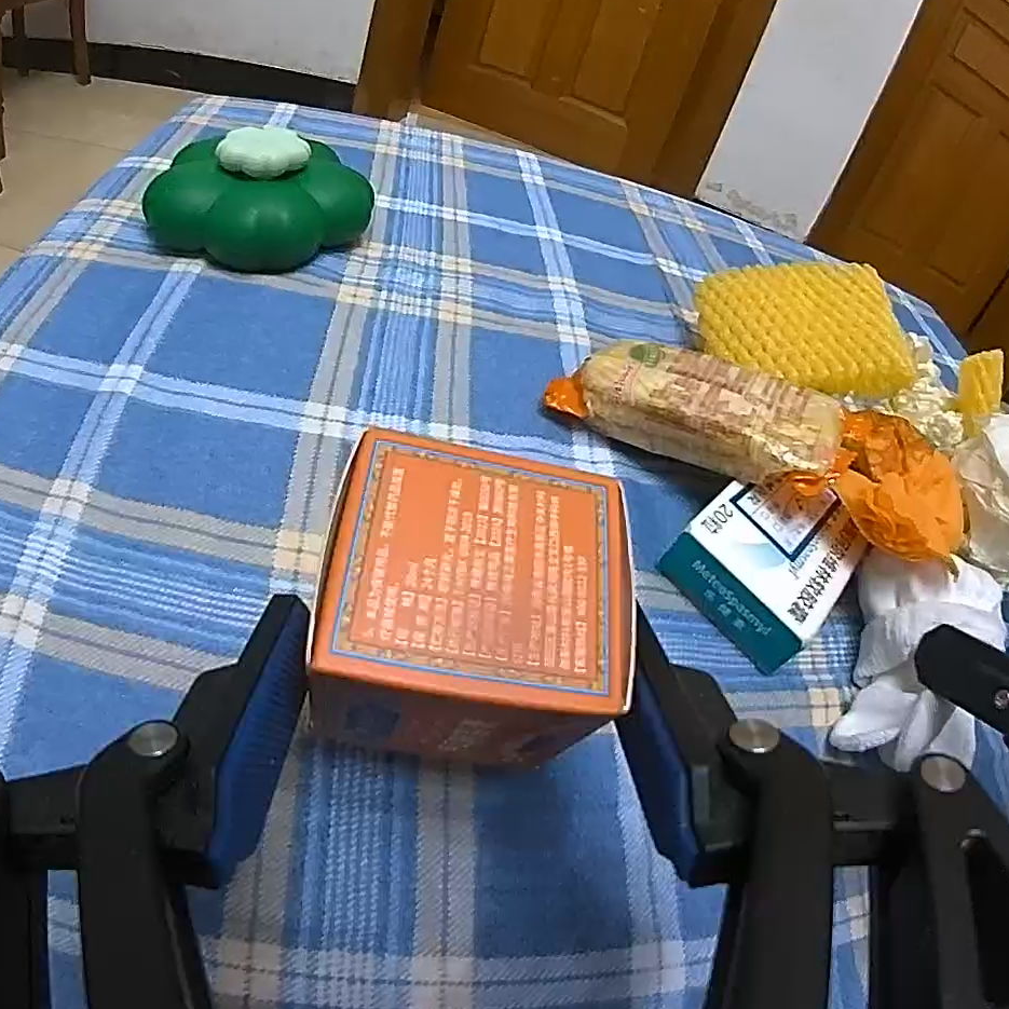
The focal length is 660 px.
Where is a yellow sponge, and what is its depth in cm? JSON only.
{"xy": [821, 327], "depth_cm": 22.1}
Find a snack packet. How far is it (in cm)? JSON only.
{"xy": [683, 405], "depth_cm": 19.7}
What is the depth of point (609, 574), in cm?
10.3
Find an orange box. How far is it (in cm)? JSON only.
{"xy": [473, 600], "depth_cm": 9.6}
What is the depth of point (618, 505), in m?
0.111
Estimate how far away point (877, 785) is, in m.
0.065
